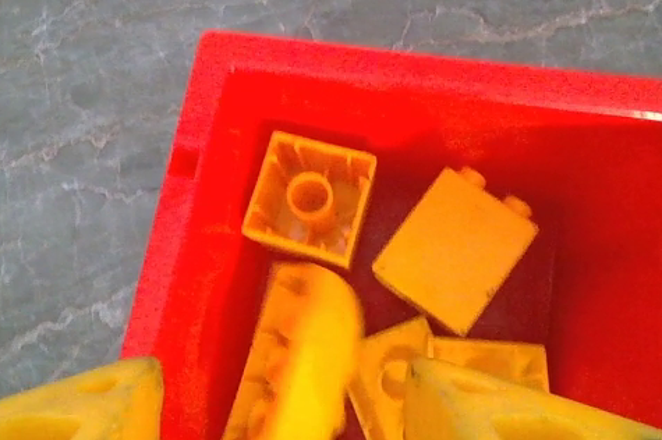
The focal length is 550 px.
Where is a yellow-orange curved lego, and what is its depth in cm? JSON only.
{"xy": [287, 412], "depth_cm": 14.1}
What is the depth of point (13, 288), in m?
0.215
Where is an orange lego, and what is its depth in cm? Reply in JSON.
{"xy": [312, 187], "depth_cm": 16.0}
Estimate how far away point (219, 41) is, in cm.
13.5
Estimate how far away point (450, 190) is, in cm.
16.1
